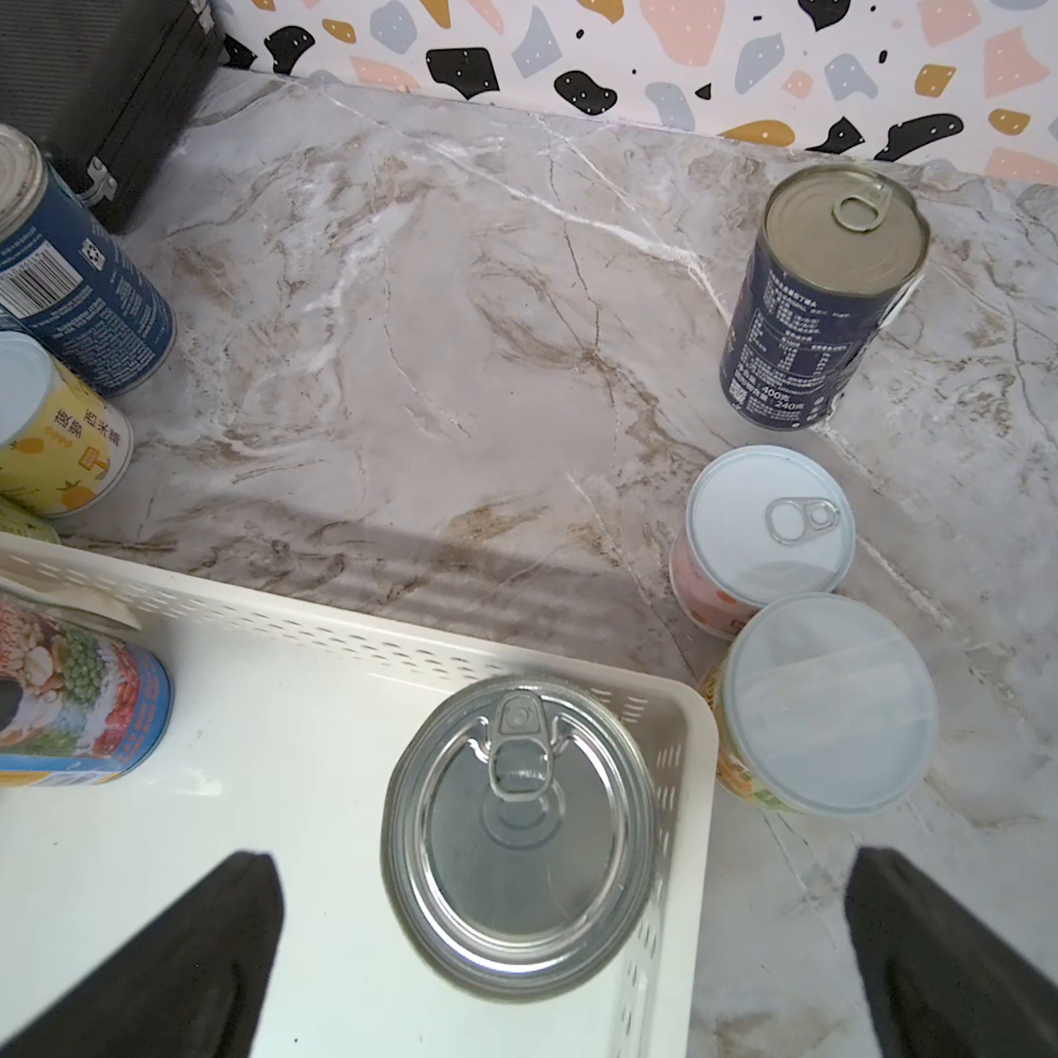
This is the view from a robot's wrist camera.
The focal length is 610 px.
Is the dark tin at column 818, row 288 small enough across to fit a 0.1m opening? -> Yes.
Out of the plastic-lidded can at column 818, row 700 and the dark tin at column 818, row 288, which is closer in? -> The closer one is the plastic-lidded can.
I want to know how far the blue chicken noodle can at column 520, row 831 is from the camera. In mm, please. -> Close to 187mm.
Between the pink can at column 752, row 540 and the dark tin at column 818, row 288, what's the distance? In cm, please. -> About 10.7cm.
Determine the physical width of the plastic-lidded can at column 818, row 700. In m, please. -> 0.079m wide.
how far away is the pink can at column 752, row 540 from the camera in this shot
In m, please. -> It's 0.271m away.
